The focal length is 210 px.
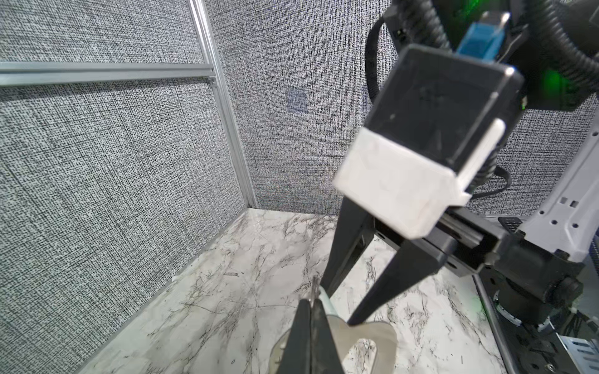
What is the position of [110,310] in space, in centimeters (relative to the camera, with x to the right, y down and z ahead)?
(-44.4, 24.6, 46.6)

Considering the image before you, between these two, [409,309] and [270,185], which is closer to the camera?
[409,309]

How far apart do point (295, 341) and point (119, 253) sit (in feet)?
1.998

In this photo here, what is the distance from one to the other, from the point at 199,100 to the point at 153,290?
1.730 ft

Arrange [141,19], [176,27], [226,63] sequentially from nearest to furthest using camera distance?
[141,19]
[176,27]
[226,63]

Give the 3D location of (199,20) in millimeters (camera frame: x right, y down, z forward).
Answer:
(-324, -479, 621)

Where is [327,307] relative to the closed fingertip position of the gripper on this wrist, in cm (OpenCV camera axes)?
(1.2, 1.4, 3.2)

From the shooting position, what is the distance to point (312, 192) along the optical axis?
78.5cm

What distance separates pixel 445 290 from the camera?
43.4 cm

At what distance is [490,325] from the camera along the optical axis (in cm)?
37.1

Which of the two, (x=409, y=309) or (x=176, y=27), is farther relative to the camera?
(x=176, y=27)

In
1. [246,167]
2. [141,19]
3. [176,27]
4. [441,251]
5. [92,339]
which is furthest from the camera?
[246,167]

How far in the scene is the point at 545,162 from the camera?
523mm

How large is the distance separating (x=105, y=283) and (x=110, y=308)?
0.178ft

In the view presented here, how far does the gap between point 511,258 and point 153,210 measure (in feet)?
2.505

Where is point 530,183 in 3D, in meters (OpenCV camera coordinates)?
(0.589, -0.023, 0.553)

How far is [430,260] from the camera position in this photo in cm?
11.2

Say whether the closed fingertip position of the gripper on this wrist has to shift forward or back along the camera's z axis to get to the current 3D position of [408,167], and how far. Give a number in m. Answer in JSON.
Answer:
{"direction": "back", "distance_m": 0.029}

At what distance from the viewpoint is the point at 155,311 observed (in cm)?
48.3

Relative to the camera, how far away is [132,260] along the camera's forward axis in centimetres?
50.8

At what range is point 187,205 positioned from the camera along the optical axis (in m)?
0.641

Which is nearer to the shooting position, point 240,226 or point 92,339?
point 92,339

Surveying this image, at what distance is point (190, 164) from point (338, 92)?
49.2 centimetres

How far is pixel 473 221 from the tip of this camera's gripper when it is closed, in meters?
0.098

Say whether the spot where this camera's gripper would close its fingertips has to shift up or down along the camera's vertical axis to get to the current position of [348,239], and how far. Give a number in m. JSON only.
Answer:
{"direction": "up", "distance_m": 0.023}

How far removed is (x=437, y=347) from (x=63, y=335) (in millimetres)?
693

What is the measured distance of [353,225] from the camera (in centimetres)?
13.3
